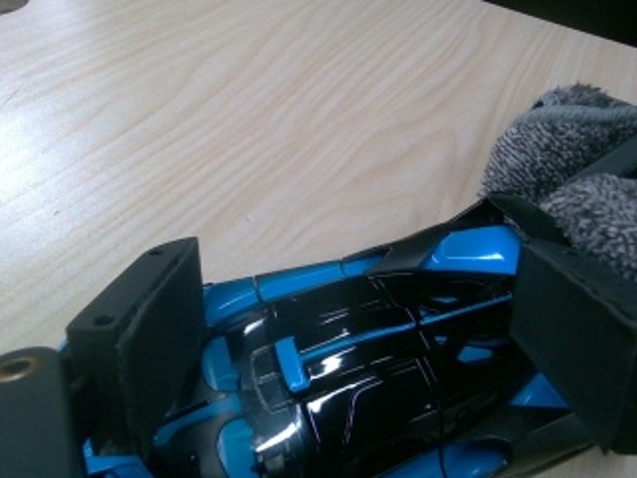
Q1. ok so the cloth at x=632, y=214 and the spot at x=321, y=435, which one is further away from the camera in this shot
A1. I'd go with the cloth at x=632, y=214.

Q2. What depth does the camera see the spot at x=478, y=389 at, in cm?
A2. 9.1 cm, roughly.

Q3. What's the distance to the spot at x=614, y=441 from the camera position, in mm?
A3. 62 mm, roughly.

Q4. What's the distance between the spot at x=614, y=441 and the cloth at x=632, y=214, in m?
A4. Around 0.069 m.

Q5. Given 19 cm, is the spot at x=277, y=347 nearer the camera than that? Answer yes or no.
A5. Yes.

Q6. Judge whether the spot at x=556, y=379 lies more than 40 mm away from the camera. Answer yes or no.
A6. Yes.

